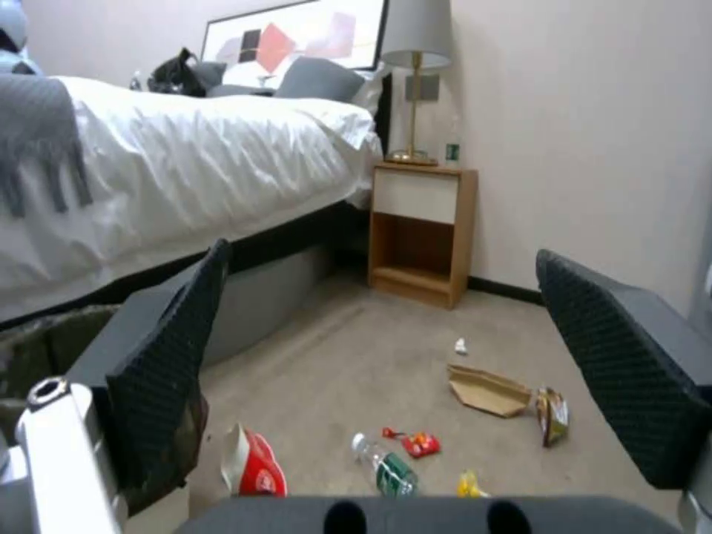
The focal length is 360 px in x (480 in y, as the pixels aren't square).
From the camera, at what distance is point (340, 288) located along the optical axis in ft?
5.25

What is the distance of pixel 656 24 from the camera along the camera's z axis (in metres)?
1.22

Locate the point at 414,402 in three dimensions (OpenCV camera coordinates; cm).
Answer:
(15.0, 26.3, 92.3)

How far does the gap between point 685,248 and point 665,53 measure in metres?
0.52

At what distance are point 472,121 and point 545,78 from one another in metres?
0.30

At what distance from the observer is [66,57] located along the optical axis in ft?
10.10

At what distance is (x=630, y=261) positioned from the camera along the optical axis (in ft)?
4.48

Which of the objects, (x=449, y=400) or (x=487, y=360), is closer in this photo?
(x=449, y=400)

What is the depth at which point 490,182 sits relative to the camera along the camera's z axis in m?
1.56

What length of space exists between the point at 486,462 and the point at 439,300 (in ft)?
2.50

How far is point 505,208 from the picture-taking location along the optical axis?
155.0 cm

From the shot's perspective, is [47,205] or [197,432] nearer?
[197,432]

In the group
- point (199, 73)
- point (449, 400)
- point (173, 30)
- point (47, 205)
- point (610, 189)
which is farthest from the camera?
point (173, 30)

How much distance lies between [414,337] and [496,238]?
2.022 ft

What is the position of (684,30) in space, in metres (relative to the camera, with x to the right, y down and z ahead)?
(1.102, -0.594, 1.186)

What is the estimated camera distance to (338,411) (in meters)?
0.88

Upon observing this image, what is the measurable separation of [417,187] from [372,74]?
49.4cm

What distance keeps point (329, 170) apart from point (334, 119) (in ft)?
0.45

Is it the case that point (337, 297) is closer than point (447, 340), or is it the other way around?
point (447, 340)

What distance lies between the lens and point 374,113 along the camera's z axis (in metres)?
1.64

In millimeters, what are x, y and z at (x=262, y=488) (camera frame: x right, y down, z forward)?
(-166, 293, 627)

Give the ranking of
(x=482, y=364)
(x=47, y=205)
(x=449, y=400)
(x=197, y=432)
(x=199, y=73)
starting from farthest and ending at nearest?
(x=199, y=73), (x=482, y=364), (x=449, y=400), (x=47, y=205), (x=197, y=432)

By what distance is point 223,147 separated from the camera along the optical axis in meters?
0.91
